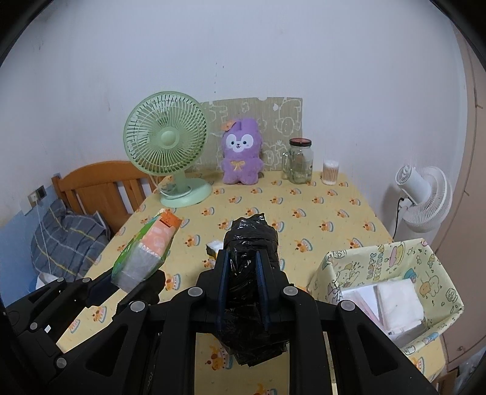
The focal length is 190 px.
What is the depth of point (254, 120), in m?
0.584
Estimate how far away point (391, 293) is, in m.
0.194
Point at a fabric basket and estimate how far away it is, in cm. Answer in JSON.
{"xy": [374, 258], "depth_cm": 20.4}
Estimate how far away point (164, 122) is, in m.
0.371
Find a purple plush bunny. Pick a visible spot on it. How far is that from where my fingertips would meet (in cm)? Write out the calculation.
Where the fingertips would meet: at (243, 260), depth: about 12.9 cm
Purple plush bunny: at (241, 152), depth: about 56.9 cm
Forward = object depth - fingertip depth = 56.9 - 12.9 = 44.0 cm
Right of the fingertips: about 0.0 cm
Down from the fingertips: about -21.2 cm
Distance = sqrt(forward^2 + right^2 + down^2) = sqrt(44.0^2 + 0.0^2 + (-21.2)^2) = 48.8 cm
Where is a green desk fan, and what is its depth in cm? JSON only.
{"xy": [167, 143], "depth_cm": 38.4}
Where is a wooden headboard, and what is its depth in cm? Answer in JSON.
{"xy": [100, 185], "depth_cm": 76.6}
